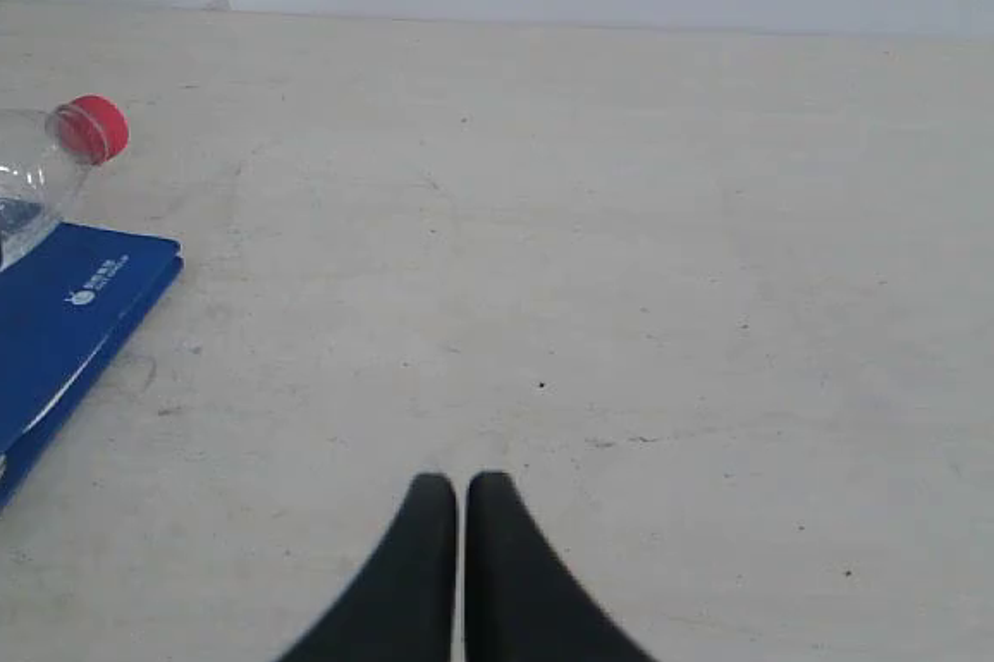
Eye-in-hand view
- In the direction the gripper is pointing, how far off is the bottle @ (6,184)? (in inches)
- 10.0 inches.
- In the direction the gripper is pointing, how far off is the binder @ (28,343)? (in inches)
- 8.5 inches.
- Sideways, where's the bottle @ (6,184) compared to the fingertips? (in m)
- Left: 0.192 meters.
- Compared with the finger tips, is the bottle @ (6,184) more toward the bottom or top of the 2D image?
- Top.
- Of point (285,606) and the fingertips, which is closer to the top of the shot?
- The fingertips.
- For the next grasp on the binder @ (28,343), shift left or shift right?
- Left.
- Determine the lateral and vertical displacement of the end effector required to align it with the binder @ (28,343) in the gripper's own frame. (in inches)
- Left: 6.9 inches; down: 2.4 inches.
